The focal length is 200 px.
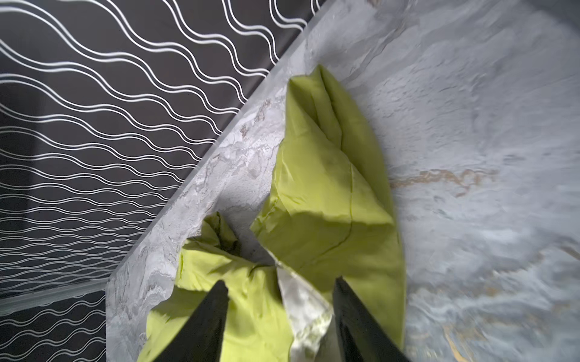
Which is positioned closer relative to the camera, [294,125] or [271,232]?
[294,125]

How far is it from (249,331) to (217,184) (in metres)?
0.216

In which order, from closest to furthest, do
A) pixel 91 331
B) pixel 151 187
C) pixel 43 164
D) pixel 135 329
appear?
pixel 43 164 → pixel 151 187 → pixel 135 329 → pixel 91 331

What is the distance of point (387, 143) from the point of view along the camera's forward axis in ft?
0.625

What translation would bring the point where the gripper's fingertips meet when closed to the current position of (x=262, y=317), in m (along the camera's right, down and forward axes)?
(-0.014, 0.064, 0.081)

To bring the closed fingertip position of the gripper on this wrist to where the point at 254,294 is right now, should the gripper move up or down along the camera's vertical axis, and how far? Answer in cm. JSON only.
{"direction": "down", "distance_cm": 4.9}

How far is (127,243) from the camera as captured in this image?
0.632 m

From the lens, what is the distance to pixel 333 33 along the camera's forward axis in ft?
0.790

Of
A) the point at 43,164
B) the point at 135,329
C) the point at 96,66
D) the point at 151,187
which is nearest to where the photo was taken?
the point at 96,66

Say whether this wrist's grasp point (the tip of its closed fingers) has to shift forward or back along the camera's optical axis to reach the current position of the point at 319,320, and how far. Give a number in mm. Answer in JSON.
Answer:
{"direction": "forward", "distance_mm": 42}

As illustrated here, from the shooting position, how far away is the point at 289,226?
0.698 feet

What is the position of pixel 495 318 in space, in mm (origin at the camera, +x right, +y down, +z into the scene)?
(145, 89, 136)

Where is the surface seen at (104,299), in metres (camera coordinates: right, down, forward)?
(-0.670, 0.441, 0.773)

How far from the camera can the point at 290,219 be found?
0.216m

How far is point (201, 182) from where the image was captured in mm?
389

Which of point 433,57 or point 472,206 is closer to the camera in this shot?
point 472,206

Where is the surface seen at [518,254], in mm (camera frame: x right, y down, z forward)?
(156, 48, 133)

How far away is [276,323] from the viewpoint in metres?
0.169

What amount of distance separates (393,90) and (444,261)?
14.3 cm

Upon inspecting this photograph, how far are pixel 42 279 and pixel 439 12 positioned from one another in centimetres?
106.9

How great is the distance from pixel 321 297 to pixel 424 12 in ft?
0.796

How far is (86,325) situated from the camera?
70.7 cm

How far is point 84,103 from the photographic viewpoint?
27.1 cm

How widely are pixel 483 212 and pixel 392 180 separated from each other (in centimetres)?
6.2

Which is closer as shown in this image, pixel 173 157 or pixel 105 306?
pixel 173 157

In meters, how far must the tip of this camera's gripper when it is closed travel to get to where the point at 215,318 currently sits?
0.029

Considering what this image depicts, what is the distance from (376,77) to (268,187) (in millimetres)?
172
